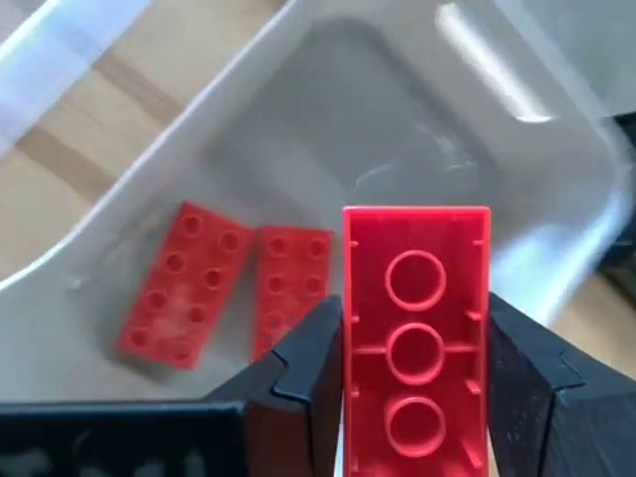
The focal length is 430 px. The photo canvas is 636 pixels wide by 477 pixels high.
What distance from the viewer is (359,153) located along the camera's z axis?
0.209 metres

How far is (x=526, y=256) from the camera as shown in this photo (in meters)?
0.175

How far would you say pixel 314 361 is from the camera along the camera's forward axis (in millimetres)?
72

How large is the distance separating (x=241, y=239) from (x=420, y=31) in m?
0.113

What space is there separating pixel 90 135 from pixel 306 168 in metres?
0.092

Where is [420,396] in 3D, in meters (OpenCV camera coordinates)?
(0.021, 0.032, 0.085)

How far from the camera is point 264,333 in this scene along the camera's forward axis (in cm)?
18.5

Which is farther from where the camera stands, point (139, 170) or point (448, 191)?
point (448, 191)

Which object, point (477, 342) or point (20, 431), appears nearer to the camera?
point (20, 431)

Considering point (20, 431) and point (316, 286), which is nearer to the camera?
point (20, 431)

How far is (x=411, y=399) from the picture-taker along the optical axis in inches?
3.29

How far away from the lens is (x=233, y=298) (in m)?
0.201

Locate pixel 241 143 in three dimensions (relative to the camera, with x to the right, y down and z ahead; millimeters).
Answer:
(-34, -43, 199)

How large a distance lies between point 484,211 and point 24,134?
18.8 centimetres

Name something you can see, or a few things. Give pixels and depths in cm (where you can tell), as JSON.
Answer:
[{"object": "red studded plastic brick", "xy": [416, 330], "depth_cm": 8.7}, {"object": "clear rectangular plastic bin", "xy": [569, 146]}]

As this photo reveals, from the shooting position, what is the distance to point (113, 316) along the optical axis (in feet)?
0.641

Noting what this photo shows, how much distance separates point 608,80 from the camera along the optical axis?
269 mm

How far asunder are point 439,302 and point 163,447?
63mm
